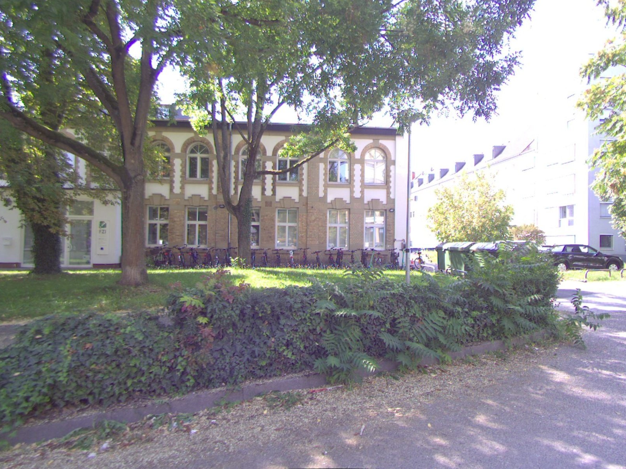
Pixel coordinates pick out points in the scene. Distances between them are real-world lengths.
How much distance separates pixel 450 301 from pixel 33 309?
654 cm

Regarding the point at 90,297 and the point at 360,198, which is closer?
the point at 90,297

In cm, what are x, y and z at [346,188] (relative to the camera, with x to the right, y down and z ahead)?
(193, -255, 2191)

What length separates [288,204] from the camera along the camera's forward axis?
2170 centimetres

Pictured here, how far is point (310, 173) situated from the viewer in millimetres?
21691

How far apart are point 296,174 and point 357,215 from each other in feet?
13.4

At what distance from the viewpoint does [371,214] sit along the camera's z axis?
22.6 metres

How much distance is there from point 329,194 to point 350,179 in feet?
4.88

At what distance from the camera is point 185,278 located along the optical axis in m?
11.5

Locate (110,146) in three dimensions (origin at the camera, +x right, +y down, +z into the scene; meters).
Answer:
(-6.93, -2.90, 13.67)

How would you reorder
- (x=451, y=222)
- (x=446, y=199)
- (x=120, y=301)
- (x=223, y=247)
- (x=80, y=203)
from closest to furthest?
(x=120, y=301) → (x=223, y=247) → (x=80, y=203) → (x=451, y=222) → (x=446, y=199)

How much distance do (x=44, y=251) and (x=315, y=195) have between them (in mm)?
12520

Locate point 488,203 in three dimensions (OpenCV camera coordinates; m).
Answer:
(15.63, -2.67, 33.54)

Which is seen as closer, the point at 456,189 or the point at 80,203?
the point at 80,203

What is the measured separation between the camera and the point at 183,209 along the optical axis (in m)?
21.8

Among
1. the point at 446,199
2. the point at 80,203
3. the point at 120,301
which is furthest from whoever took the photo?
the point at 446,199

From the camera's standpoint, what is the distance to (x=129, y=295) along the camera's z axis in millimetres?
7987

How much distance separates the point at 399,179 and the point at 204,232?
445 inches

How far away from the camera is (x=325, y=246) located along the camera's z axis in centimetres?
2199

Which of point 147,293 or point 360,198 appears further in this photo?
point 360,198

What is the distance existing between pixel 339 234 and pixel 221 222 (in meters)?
6.74

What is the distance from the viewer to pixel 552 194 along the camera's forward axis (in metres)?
42.0

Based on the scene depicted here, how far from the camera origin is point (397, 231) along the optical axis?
21.8 meters
